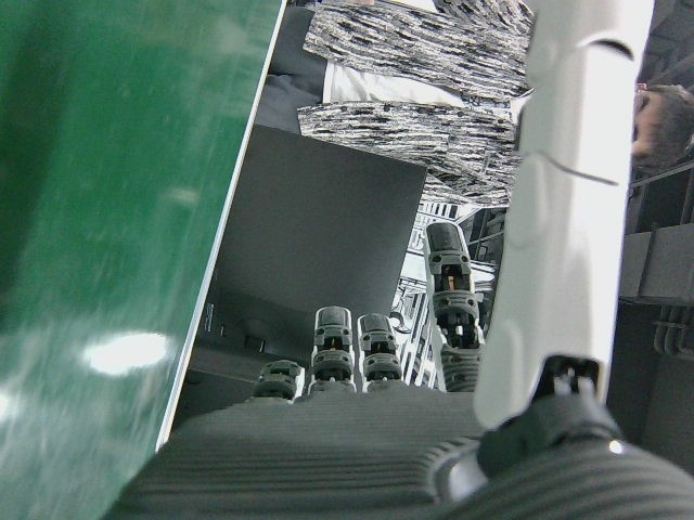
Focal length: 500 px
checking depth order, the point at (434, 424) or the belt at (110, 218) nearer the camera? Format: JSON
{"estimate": "point at (434, 424)"}
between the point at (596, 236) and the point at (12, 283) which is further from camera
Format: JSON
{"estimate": "point at (12, 283)"}
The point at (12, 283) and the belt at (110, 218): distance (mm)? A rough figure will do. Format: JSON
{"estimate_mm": 42}
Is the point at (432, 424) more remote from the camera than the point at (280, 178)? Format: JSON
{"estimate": false}
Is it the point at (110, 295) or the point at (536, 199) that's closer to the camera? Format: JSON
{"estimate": "point at (536, 199)"}
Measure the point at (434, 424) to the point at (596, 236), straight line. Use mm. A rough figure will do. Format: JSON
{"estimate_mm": 41}
